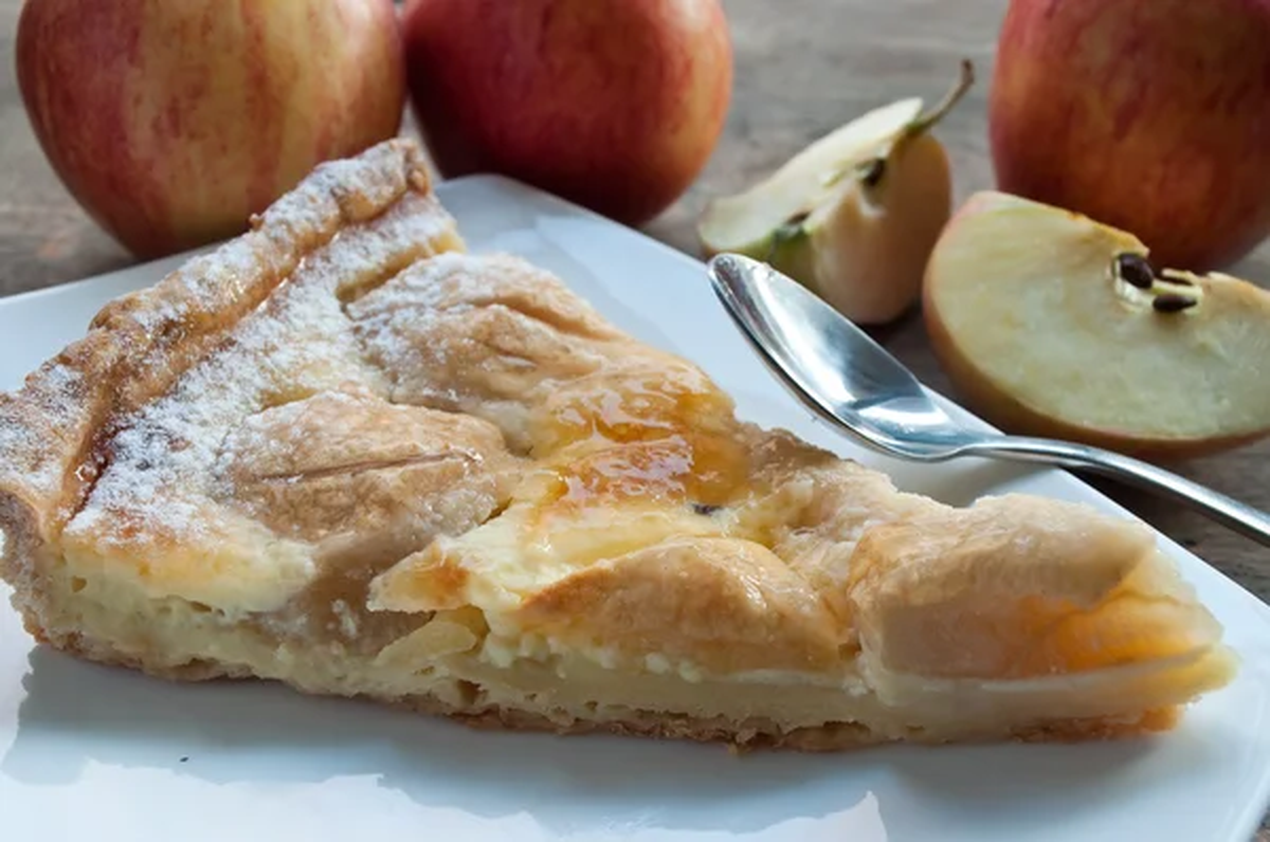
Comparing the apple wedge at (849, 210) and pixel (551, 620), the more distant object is the apple wedge at (849, 210).
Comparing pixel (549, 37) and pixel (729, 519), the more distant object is pixel (549, 37).
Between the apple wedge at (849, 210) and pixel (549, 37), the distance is 75 mm.
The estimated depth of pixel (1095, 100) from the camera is 425 mm.
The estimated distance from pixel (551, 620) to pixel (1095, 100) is 180 mm.
